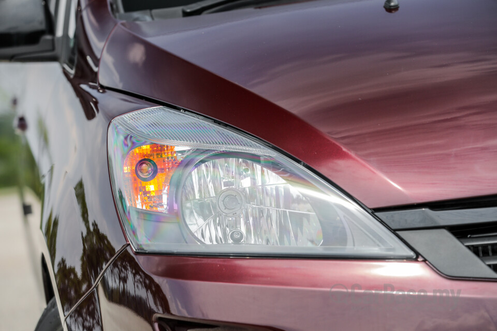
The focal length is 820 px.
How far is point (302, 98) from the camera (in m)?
1.305
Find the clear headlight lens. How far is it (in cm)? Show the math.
Pixel: (228, 194)
Edge pixels: (110, 159), (412, 254)
Span in pixels = √((412 − 110)² + (254 − 159)²) = 317 px
Actual span ≈ 48.6 cm
Depth = focal length × actual span ÷ span in pixels = 820 × 48.6 ÷ 317 = 125.7 cm
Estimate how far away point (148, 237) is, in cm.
124.2
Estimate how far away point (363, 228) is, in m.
1.207
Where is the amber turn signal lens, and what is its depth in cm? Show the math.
Pixel: (149, 176)
Edge pixels: (142, 208), (157, 144)
Span in pixels = √((157 − 142)² + (208 − 144)²) = 66 px
Actual span ≈ 10.4 cm
Depth = focal length × actual span ÷ span in pixels = 820 × 10.4 ÷ 66 = 129.2 cm
